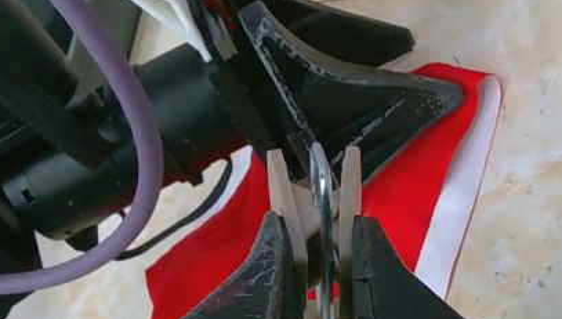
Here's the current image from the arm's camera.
What is the distance between the camera and the spot at <316, 252> (centimeters)? Use a full sentence. Answer: The photo places the spot at <316, 252> at a depth of 13.4 centimetres.
how far is it the spot at <316, 252> to the spot at <316, 21>
(Unit: centimeters) Use a full sentence. Answer: Measured point to point, the spot at <316, 252> and the spot at <316, 21> are 19.9 centimetres apart.
How much distance separates the camera from the spot at <483, 176> (centimeters)? Use a full sentence. Answer: The scene depth at the spot at <483, 176> is 28.5 centimetres.
Depth to the spot at <247, 264>, please. (Unit: centimeters) Use a full sentence. Answer: The spot at <247, 264> lies at roughly 11.0 centimetres from the camera.
How much greater is the camera distance to the spot at <398, 18> than to the spot at <325, 104> (centimeters)? Use a full sentence. Answer: The distance from the camera to the spot at <398, 18> exceeds that to the spot at <325, 104> by 10.0 centimetres.
how far away is the spot at <316, 21> from the camera in this shot
(Unit: centimeters) Use a full sentence. Answer: The spot at <316, 21> appears at a camera distance of 31.0 centimetres.
